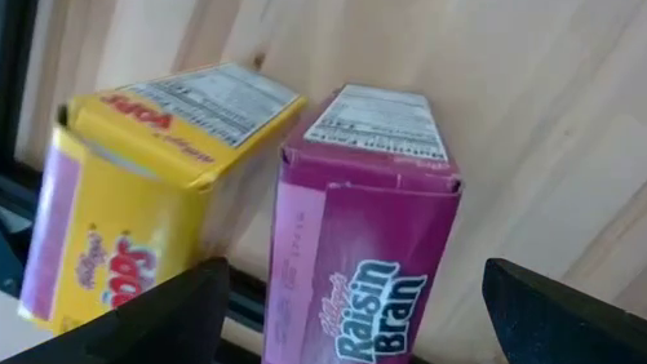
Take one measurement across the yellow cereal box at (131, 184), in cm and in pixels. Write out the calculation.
Actual size ≈ 4.1 cm
Edge pixels: (53, 131), (200, 232)
Size in pixels = sqrt((200 - 53)^2 + (232 - 131)^2) = 178 px
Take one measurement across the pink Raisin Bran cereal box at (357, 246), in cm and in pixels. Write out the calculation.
Actual size ≈ 4.0 cm
Edge pixels: (274, 234), (439, 259)
Size in pixels = sqrt((439 - 274)^2 + (259 - 234)^2) = 167 px
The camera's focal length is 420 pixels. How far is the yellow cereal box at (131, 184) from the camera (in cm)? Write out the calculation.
Depth = focal length * actual size / size in pixels = 420 * 4.1 / 178 = 9.7 cm
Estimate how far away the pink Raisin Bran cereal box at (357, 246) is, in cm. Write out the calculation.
Depth = focal length * actual size / size in pixels = 420 * 4.0 / 167 = 10.1 cm
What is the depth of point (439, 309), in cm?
24.8
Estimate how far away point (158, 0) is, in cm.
20.5
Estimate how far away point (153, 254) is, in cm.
10.6
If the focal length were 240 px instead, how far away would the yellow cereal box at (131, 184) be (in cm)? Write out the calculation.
Depth = focal length * actual size / size in pixels = 240 * 4.1 / 178 = 5.5 cm
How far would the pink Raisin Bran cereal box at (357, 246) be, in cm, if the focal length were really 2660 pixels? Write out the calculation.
Depth = focal length * actual size / size in pixels = 2660 * 4.0 / 167 = 63.7 cm
